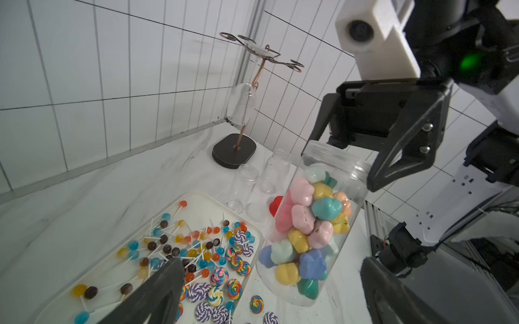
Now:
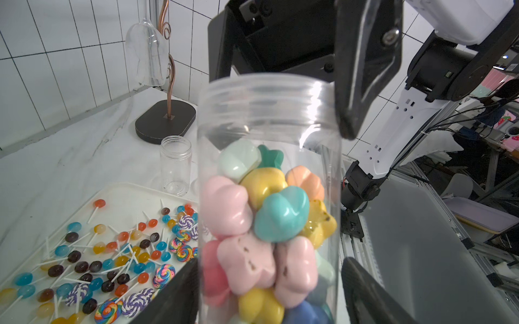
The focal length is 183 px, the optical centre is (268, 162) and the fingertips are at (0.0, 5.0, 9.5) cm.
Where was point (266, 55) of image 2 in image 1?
[351, 120]
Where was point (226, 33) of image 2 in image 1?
[332, 108]
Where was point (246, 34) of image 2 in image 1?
[343, 105]
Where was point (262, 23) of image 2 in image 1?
[356, 105]
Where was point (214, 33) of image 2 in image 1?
[324, 107]
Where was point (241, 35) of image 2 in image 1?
[340, 106]
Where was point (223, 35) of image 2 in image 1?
[330, 109]
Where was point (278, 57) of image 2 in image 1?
[358, 124]
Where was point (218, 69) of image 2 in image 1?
[319, 130]
